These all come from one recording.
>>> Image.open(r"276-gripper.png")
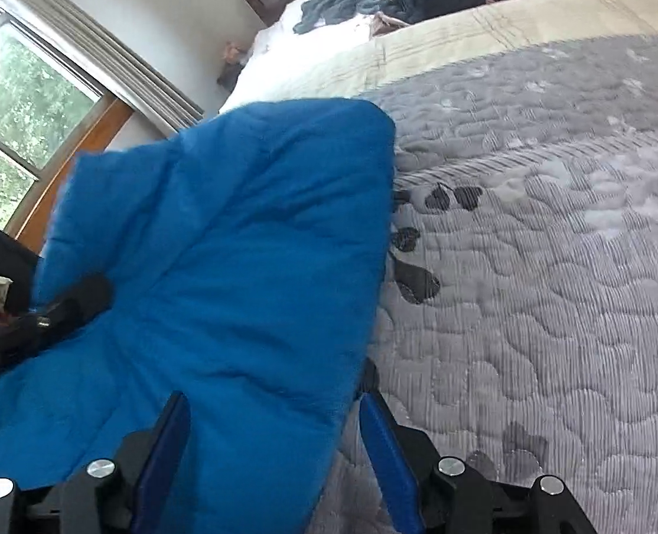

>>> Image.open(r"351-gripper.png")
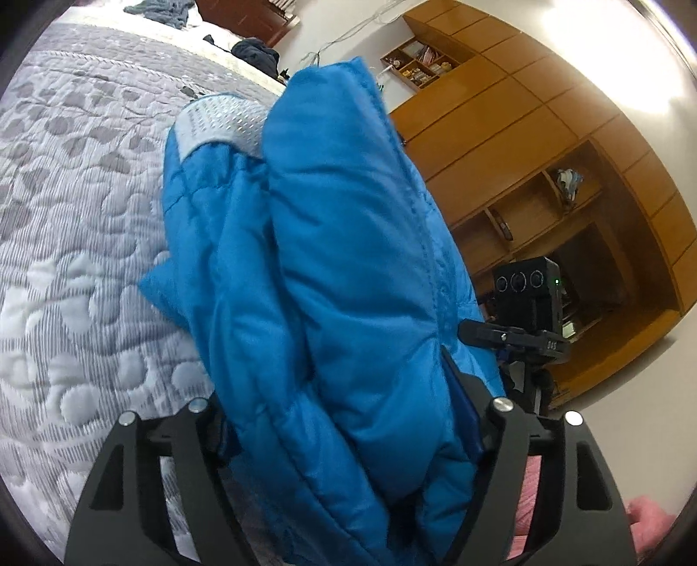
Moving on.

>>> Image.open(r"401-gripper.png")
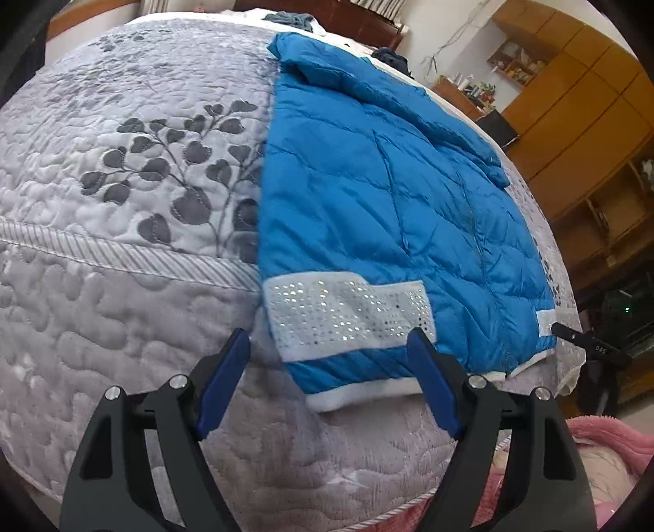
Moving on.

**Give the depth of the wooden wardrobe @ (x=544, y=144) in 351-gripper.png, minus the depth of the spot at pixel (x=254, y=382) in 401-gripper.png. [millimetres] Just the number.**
1108

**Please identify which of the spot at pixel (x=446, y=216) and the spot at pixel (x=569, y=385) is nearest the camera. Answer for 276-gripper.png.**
spot at pixel (x=569, y=385)

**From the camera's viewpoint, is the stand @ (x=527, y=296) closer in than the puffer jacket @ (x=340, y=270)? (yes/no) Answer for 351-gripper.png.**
No

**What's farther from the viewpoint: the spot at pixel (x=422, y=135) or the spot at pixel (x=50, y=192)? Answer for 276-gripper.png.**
spot at pixel (x=50, y=192)

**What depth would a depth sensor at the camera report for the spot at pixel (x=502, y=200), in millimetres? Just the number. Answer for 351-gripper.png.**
1516

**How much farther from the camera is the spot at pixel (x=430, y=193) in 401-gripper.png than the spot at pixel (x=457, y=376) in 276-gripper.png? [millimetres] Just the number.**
53

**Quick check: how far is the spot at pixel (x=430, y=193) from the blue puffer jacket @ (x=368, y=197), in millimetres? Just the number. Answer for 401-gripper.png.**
82

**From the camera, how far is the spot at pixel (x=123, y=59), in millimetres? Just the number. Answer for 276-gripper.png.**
1575

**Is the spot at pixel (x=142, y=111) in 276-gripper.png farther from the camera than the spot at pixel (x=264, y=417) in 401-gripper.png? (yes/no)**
Yes

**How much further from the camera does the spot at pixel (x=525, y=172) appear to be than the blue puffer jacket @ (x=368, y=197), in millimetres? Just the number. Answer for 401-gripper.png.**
1235

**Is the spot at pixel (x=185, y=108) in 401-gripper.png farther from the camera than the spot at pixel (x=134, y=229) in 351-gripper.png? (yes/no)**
Yes

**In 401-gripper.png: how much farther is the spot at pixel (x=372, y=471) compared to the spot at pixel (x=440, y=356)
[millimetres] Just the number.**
33

